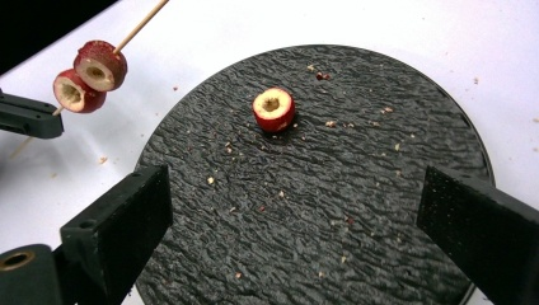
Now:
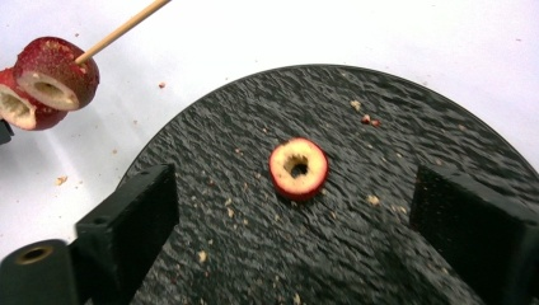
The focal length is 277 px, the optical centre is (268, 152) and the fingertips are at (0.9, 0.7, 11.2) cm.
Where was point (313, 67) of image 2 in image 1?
[279, 50]
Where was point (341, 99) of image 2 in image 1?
[300, 67]
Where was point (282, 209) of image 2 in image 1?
[266, 141]
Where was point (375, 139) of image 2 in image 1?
[327, 87]
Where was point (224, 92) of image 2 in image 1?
[218, 75]
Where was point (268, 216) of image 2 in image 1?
[256, 148]
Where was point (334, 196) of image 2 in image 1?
[303, 127]
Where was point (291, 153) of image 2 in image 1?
[266, 97]
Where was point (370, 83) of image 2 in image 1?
[318, 52]
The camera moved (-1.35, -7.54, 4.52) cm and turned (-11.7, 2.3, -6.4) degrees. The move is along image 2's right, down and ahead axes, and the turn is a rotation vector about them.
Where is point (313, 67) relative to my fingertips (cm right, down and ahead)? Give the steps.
In image 1: (279, 50)
Lens distortion: small
Corrected for the turn = (279, 50) rotated by (11.7, -2.3, 6.4) degrees = (284, -19)
Parallax in y = -19 - 67 = -86 px
Pixels from centre = -19 - 152 = -171 px
Depth = (focal length * move down - pixels from centre * move ahead) / parallax = (277 * (-7.54) - (-171) * 4.52) / (-86) = (-2088.58 - (-772.92)) / (-86) = -1315.66 / (-86) = 15.3 cm
Right of the camera = (x - centre x) * depth / focal length = (313 - 268) * 15.3 / 277 = 2.5 cm
Down from the camera = (y - centre y) * depth / focal length = (67 - 152) * 15.3 / 277 = -4.7 cm
From the fingertips = (right, down, depth) - fingertips = (2.5, -4.7, 15.3) - (0.9, 0.7, 11.2) = (1.6, -5.4, 4.1) cm
Would closing now pinch that exact spot? no
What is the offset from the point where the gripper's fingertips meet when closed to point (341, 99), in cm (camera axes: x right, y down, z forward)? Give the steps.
In image 1: (300, 67)
Lens distortion: small
Corrected for the turn = (300, 67) rotated by (11.7, -2.3, 6.4) degrees = (304, 5)
Parallax in y = 5 - 99 = -94 px
Pixels from centre = 5 - 152 = -147 px
Depth = (focal length * move down - pixels from centre * move ahead) / parallax = (277 * (-7.54) - (-147) * 4.52) / (-94) = (-2088.58 - (-664.44)) / (-94) = -1424.14 / (-94) = 15.2 cm
Right of the camera = (x - centre x) * depth / focal length = (341 - 268) * 15.2 / 277 = 4.0 cm
Down from the camera = (y - centre y) * depth / focal length = (99 - 152) * 15.2 / 277 = -2.9 cm
From the fingertips = (right, down, depth) - fingertips = (4.0, -2.9, 15.2) - (0.9, 0.7, 11.2) = (3.1, -3.6, 4.0) cm
Would closing now pinch that exact spot? no
